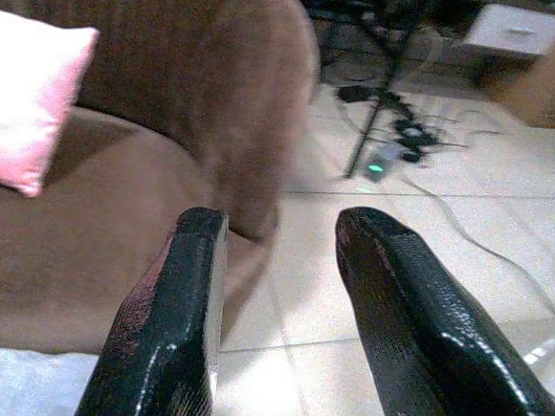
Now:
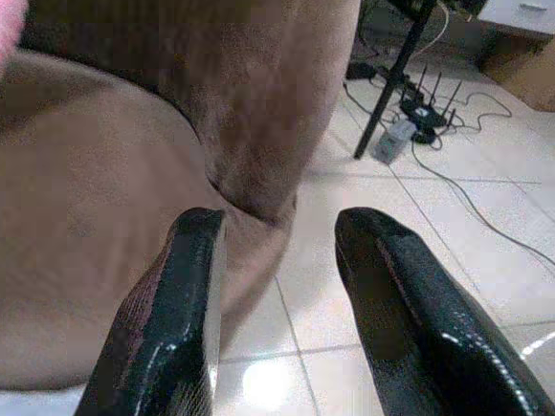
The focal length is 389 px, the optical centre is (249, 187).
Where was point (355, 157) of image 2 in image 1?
[345, 176]
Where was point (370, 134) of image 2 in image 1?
[361, 154]
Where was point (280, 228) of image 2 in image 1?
[263, 244]
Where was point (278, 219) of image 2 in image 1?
[261, 237]
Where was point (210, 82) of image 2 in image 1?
[208, 134]
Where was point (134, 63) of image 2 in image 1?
[151, 113]
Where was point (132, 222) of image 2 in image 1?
[151, 241]
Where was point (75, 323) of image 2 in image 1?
[113, 312]
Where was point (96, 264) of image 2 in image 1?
[126, 271]
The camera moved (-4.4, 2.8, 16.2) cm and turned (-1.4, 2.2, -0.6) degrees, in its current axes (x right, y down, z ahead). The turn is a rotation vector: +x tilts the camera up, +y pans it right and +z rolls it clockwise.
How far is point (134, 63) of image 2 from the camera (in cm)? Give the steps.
Match in image 1: (151, 113)
Lens distortion: small
Without the rotation = (151, 113) rotated by (1.4, -2.2, 0.6) degrees = (135, 101)
Disparity in y = 101 - 63 = 38 px
Pixels from centre = 101 - 187 = -86 px
Depth = (focal length * move down - pixels from centre * move ahead) / disparity = (389 * 2.8 - (-86) * 16.2) / 38 = (1089.2 - (-1393.2)) / 38 = 2482.4 / 38 = 65.3 cm
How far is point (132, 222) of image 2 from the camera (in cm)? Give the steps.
Match in image 1: (151, 241)
Lens distortion: small
Without the rotation = (151, 241) rotated by (1.4, -2.2, 0.6) degrees = (135, 231)
Disparity in y = 231 - 222 = 9 px, too small to triangulate
Depth by eye ~ 42.9 cm
